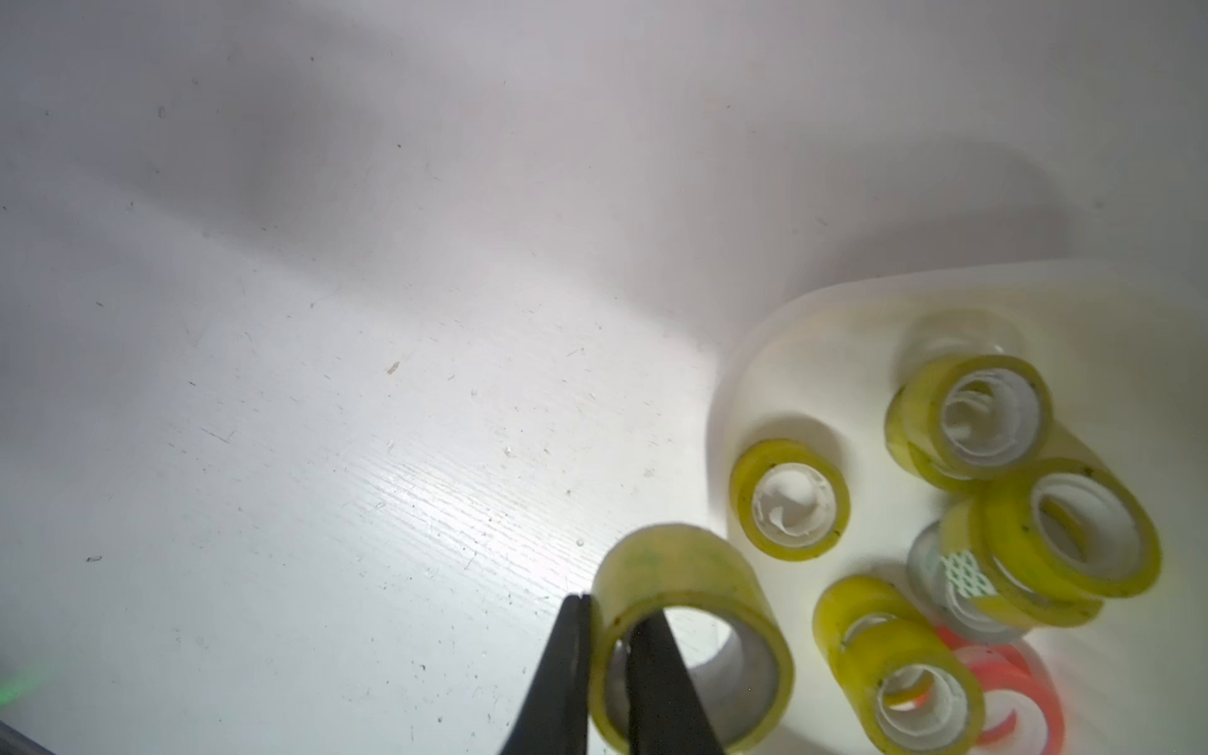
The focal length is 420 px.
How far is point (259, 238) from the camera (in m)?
0.22
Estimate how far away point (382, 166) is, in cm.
20.9
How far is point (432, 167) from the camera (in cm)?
20.7
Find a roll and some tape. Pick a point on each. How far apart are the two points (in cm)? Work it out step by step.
Roll: at (1059, 496), depth ~ 16.2 cm
Tape: at (790, 501), depth ~ 20.0 cm
Gap in the image plane ~ 8.8 cm
Depth gap = 20.0 - 16.2 = 3.8 cm
Distance = sqrt(gap in the image plane**2 + depth gap**2) = sqrt(8.8**2 + 3.8**2) = 9.6 cm
